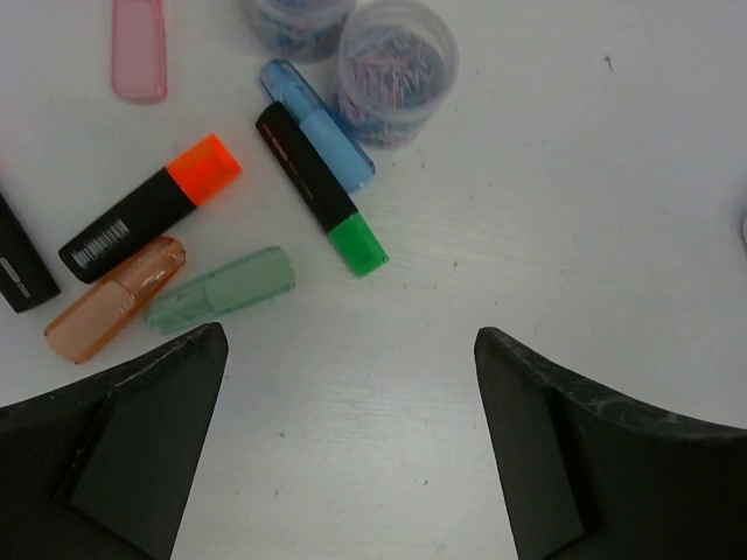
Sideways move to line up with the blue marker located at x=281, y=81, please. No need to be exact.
left: 0.04 m
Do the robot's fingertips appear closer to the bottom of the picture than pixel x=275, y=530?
no
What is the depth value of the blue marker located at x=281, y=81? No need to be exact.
0.25 m
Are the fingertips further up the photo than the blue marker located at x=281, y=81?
no
